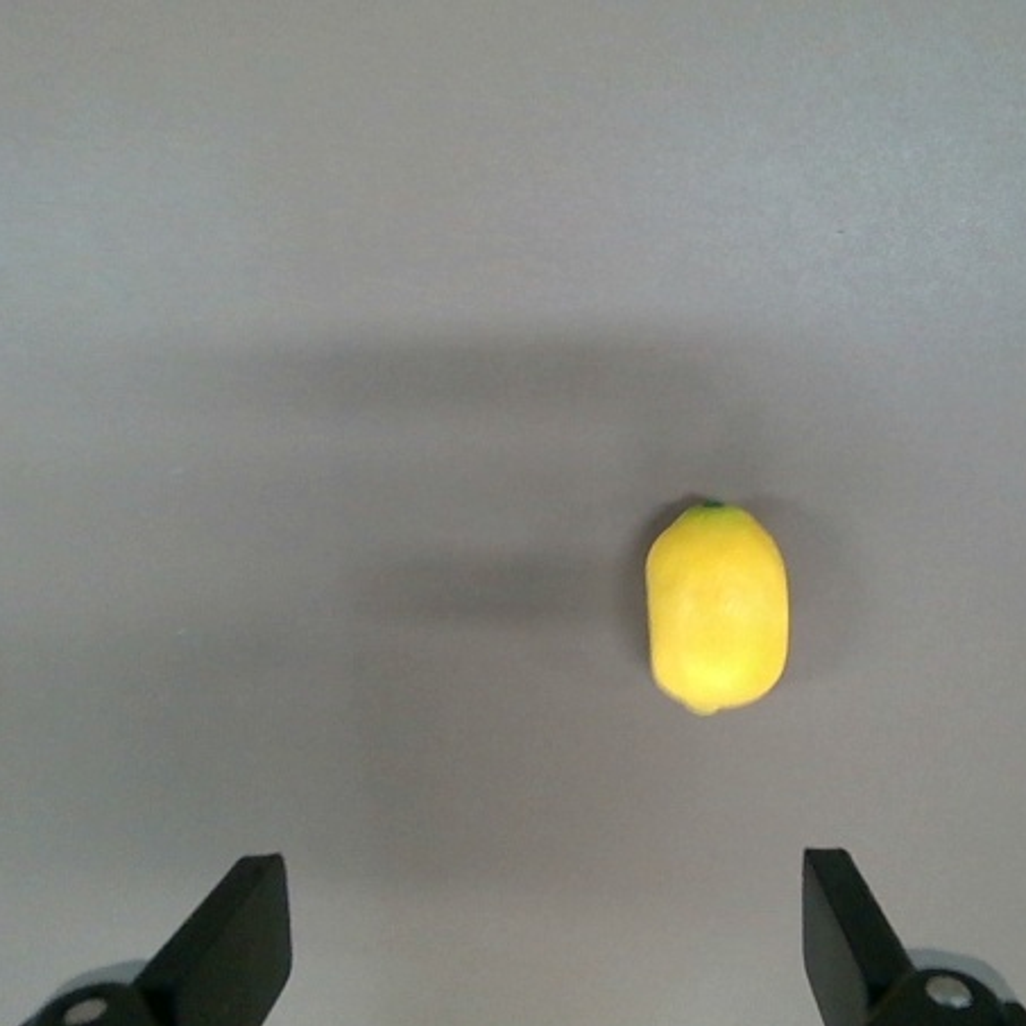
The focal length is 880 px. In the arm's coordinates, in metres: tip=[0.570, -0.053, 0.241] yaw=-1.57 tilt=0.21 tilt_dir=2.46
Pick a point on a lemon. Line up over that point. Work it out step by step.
Lemon: at (716, 567)
Spot straight below the gripper: (645, 532)
Offset right in the image ≈ 0.032 m
Offset up in the image ≈ -0.001 m
Image right, in the arm's axes = (cos(yaw), sin(yaw)) = (cos(-1.57), sin(-1.57)) = (0.001, -1.000)
Image up, in the arm's axes = (-sin(yaw), cos(yaw)) = (1.000, 0.001)
Move = offset right · image right + offset up · image up = 0.032 · (0.001, -1.000) + (-0.001) · (1.000, 0.001) = (-0.001, -0.032) m
Goal = tip + move = (0.570, -0.053) + (-0.001, -0.032) = (0.569, -0.085) m
Distance to move = √((-0.001)² + (-0.032)²) = 0.032 m
Lined up already (within 0.02 m)? 0.032 ≥ 0.02, so no
